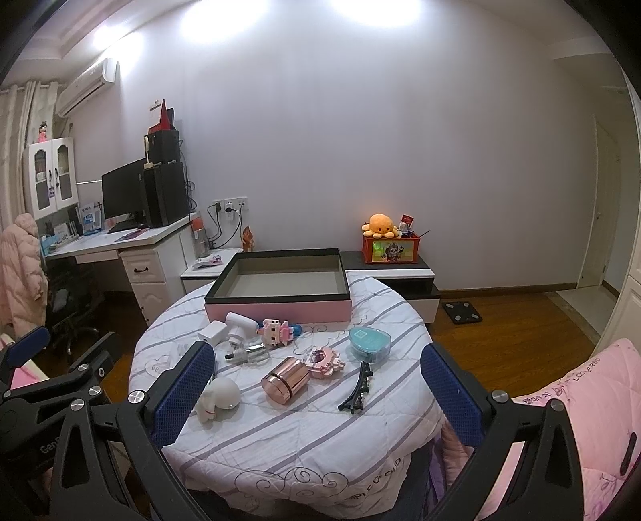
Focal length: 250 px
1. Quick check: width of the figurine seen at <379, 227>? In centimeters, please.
13.9 centimeters
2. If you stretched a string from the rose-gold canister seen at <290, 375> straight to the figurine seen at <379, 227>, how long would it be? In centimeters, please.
119.3 centimeters
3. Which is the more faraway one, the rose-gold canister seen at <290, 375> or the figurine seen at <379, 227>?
the figurine
